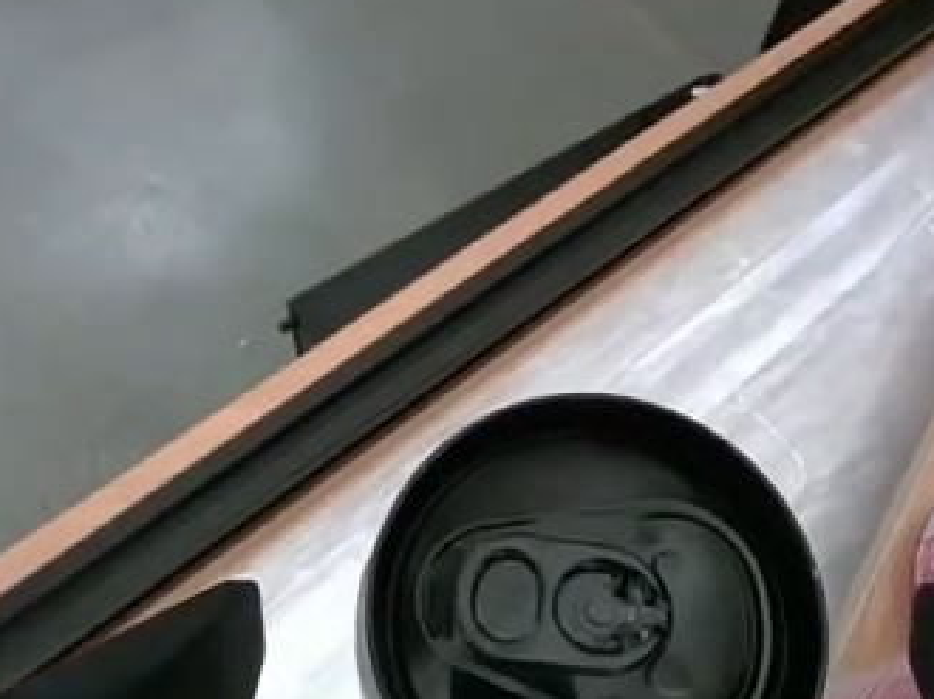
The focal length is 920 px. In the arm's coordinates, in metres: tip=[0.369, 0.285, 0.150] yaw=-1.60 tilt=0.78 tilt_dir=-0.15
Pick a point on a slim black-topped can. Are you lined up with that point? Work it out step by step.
Slim black-topped can: at (592, 624)
Where the gripper would land if lowered straight down: (582, 620)
Gap right in the picture ≈ 0.000 m
Gap up in the picture ≈ -0.001 m
Picture right, in the arm's axes = (cos(yaw), sin(yaw)) = (cos(-1.60), sin(-1.60)) = (-0.029, -1.000)
Picture up, in the arm's axes = (-sin(yaw), cos(yaw)) = (1.000, -0.029)
Move = gap right × picture right + gap up × picture up = 0.000 × (-0.029, -1.000) + (-0.001) × (1.000, -0.029) = (-0.001, 0.000) m
Target = tip + move = (0.369, 0.285) + (-0.001, 0.000) = (0.368, 0.285) m
Length of the move = √((-0.001)² + 0.000²) = 0.001 m
Lined up (within 0.02 m)? 0.001 < 0.02, so yes
